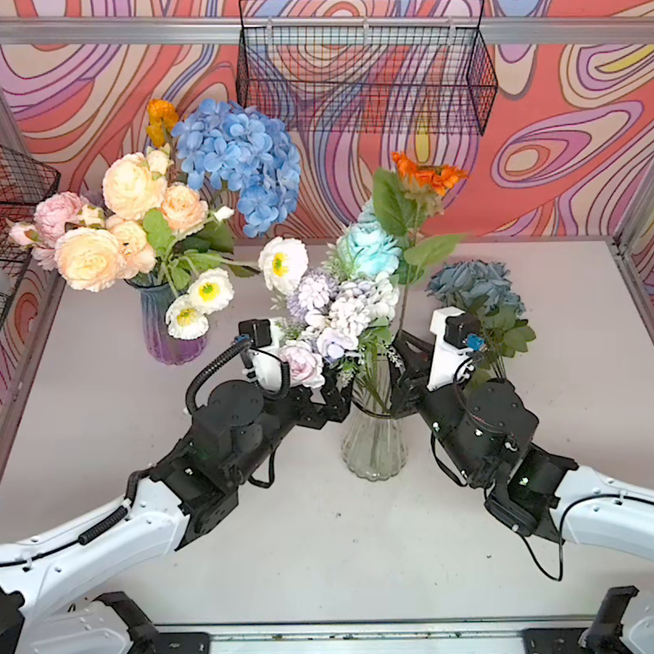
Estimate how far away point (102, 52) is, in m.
0.970
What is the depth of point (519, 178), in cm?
117.7
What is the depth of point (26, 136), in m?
1.075
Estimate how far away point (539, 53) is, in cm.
99.7
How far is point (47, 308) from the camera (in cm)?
118.4
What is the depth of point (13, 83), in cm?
99.7
